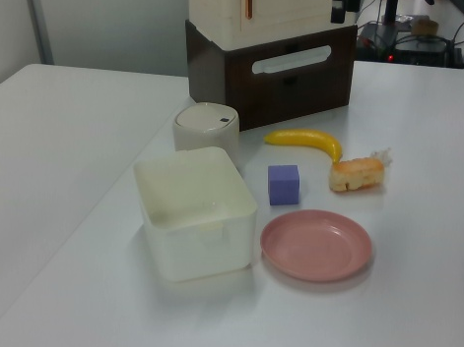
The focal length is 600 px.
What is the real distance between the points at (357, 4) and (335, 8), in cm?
10.1
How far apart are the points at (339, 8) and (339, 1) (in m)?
0.011
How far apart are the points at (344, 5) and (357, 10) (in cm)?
9.6
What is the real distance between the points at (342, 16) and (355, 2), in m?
0.093
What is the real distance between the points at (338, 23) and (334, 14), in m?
0.018
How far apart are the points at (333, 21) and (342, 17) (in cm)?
1.5
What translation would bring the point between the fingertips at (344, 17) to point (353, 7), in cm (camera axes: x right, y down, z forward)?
2.3, -2.6, 2.8
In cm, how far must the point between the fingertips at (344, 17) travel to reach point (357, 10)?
4.5
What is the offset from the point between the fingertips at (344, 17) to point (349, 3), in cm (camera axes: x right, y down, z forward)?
1.6, -3.3, 2.8
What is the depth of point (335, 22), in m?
0.986
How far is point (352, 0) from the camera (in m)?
1.047
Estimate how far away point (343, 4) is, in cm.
96.7
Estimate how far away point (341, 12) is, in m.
0.974
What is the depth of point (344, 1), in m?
0.966
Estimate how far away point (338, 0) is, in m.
0.959
